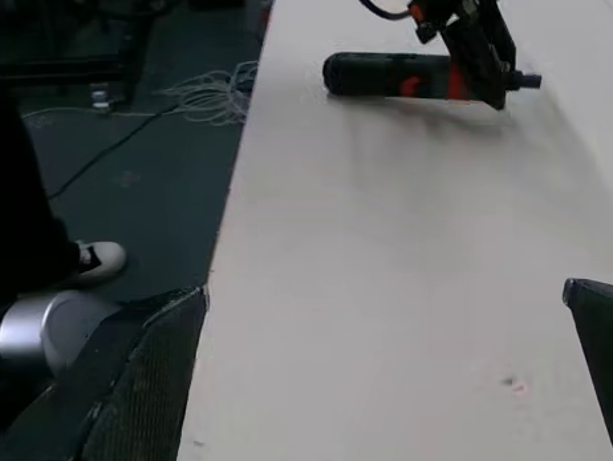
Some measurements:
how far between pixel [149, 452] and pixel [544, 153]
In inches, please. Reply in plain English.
The distance separating pixel [149, 452] and pixel [544, 153] is roughly 14.8 inches.

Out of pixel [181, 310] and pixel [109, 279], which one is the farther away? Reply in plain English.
Between pixel [181, 310] and pixel [109, 279], the more distant from the lens is pixel [109, 279].

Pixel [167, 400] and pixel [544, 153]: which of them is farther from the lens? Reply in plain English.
Between pixel [167, 400] and pixel [544, 153], the greater distance from the camera belongs to pixel [544, 153].

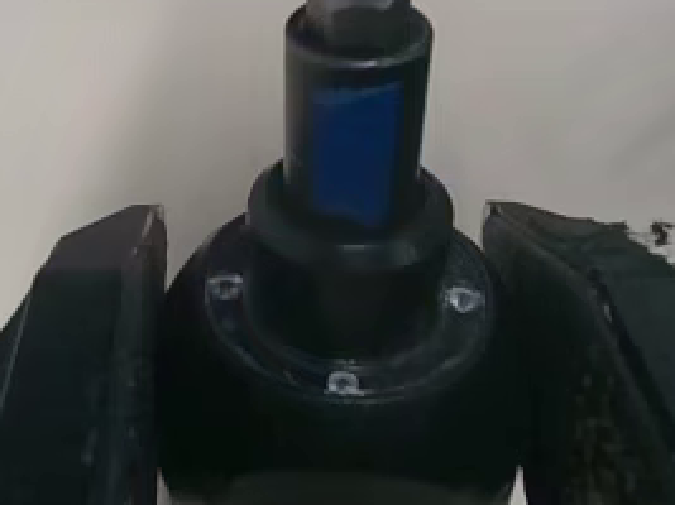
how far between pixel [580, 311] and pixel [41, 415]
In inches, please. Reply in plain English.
The distance separating pixel [580, 311] and pixel [41, 415] is roughly 1.6 inches.

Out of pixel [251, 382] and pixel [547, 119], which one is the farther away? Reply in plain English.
Between pixel [251, 382] and pixel [547, 119], the more distant from the lens is pixel [547, 119].

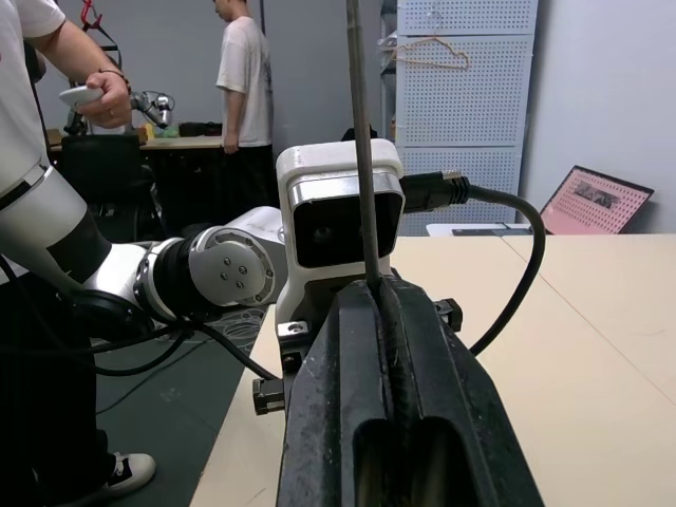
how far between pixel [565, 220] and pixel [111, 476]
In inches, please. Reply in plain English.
The distance separating pixel [565, 220] and pixel [111, 476] is roughly 50.0 inches.

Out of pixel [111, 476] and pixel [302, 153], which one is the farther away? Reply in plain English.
Between pixel [111, 476] and pixel [302, 153], the more distant from the lens is pixel [111, 476].

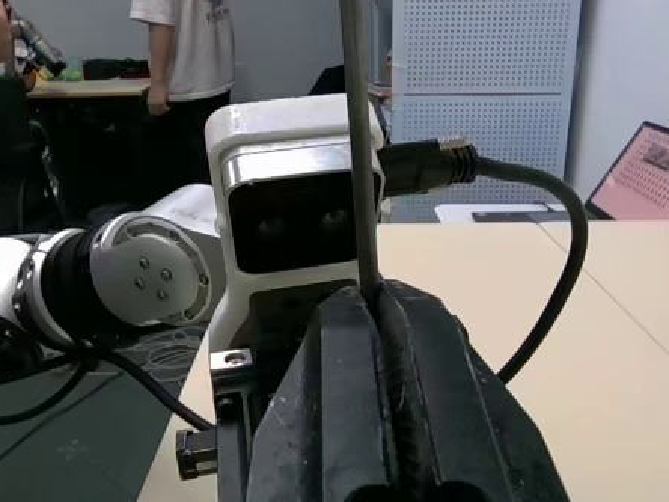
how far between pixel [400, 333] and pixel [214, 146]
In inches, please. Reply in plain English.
The distance separating pixel [400, 333] and pixel [214, 146] is roughly 3.7 inches.

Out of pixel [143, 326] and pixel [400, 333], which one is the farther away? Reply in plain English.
Between pixel [143, 326] and pixel [400, 333], the more distant from the lens is pixel [143, 326].

